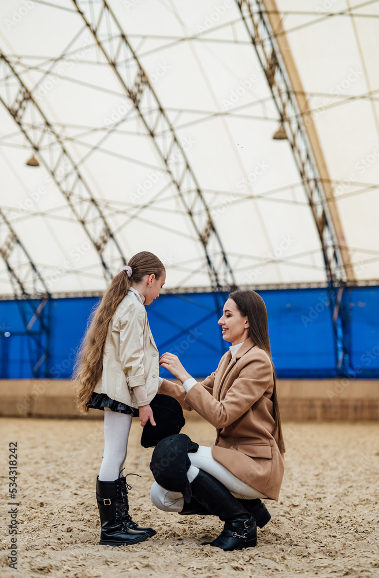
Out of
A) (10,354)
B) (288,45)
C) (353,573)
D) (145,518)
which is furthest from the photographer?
(10,354)

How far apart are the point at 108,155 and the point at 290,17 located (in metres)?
4.88

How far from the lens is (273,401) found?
9.02 feet

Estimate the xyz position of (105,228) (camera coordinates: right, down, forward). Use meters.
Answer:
(-2.06, -1.48, 12.66)

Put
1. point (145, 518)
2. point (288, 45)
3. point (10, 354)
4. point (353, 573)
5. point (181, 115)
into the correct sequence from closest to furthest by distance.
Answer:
point (353, 573)
point (145, 518)
point (288, 45)
point (181, 115)
point (10, 354)

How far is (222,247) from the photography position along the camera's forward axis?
39.4ft

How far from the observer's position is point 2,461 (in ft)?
17.8

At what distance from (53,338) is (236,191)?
19.6ft

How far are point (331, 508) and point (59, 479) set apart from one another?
7.82 ft

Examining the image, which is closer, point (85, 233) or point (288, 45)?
point (288, 45)

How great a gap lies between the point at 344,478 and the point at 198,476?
2677 millimetres

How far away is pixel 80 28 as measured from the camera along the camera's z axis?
383 inches

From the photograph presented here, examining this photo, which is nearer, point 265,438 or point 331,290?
point 265,438

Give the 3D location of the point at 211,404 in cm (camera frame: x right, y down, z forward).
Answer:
(11, 57, 253)

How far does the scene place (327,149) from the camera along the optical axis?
9.73 meters

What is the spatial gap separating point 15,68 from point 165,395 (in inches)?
392

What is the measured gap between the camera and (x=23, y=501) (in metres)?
3.77

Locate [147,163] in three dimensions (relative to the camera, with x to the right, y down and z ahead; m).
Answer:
(-0.93, -2.79, 11.48)

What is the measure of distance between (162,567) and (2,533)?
1.09 meters

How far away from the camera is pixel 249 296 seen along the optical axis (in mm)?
2773

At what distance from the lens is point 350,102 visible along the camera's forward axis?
9.05m

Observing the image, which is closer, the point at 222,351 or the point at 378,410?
the point at 378,410

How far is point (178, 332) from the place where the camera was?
12.2m
